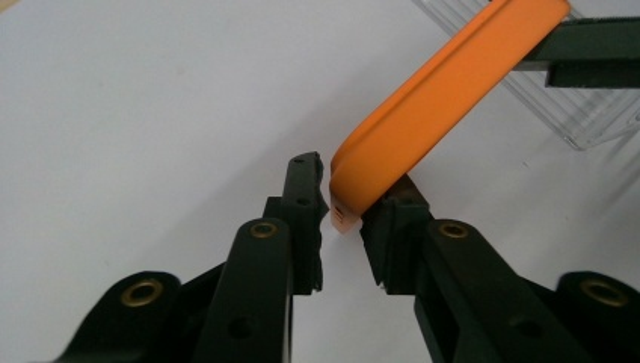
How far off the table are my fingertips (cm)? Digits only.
12.7
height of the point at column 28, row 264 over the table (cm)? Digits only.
0.0
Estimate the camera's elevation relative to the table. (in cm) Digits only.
23.7
